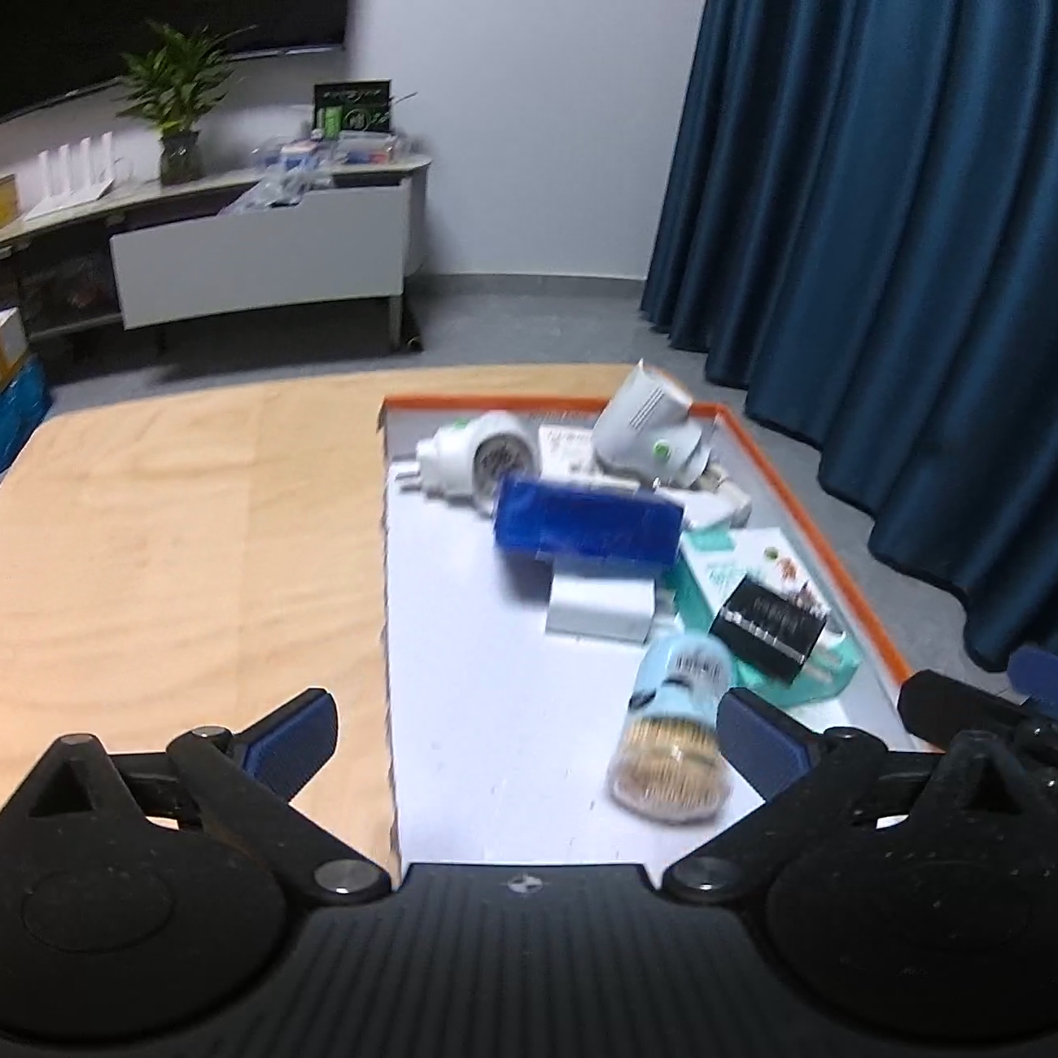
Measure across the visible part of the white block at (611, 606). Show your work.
True size ~ 5.0 cm
Endpoints: (549, 598), (655, 613)
Size in pixels = sqrt((655 - 549)**2 + (613 - 598)**2) = 107 px
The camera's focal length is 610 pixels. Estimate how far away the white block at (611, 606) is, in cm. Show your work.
Distance from the camera = focal length * true size / size in pixels = 610 * 5.0 / 107 = 28.5 cm
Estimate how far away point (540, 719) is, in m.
0.250
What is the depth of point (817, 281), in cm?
102.2
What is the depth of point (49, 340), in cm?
101.3
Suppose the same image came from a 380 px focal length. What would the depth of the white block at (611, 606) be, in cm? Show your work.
Distance from the camera = focal length * true size / size in pixels = 380 * 5.0 / 107 = 17.8 cm
